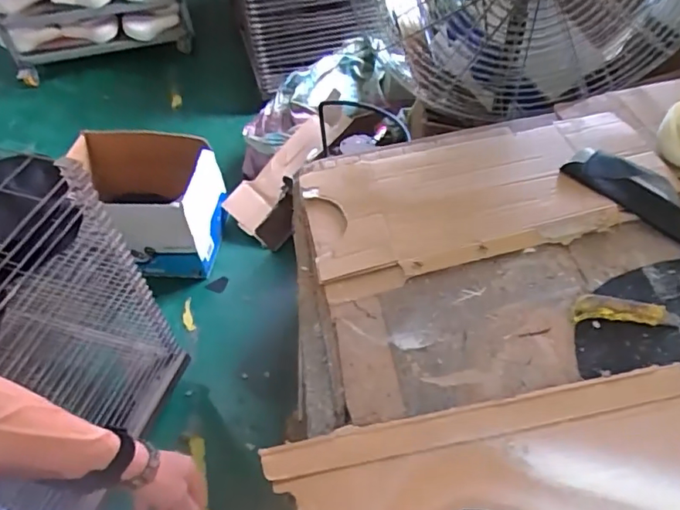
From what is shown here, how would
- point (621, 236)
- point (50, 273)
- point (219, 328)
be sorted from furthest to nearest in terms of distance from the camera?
point (219, 328)
point (50, 273)
point (621, 236)

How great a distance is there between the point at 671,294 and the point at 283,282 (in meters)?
1.376

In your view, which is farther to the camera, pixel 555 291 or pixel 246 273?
pixel 246 273

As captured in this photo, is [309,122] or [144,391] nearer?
[144,391]

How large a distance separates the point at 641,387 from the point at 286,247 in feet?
4.712

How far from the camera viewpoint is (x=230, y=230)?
79.95 inches

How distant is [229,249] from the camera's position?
199.8 cm

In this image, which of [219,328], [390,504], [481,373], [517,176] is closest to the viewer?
[390,504]

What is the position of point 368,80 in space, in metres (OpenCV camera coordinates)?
(0.114, -0.695, 2.131)

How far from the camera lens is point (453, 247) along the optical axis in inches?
32.28

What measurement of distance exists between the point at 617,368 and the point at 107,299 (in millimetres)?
1169

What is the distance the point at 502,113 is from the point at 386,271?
55.9cm

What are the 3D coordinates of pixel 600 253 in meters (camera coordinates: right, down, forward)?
(0.403, -0.003, 0.800)

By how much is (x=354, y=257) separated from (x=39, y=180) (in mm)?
619

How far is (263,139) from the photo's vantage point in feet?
6.958

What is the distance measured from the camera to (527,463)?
635mm

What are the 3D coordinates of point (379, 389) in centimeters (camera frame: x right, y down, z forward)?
(5.4, 18.1, 71.8)

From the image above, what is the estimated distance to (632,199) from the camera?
839mm

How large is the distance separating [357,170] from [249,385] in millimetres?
920

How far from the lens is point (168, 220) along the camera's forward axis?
1695 mm

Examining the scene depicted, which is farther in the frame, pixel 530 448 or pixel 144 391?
pixel 144 391

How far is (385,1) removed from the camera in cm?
201.3

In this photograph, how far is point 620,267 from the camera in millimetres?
786
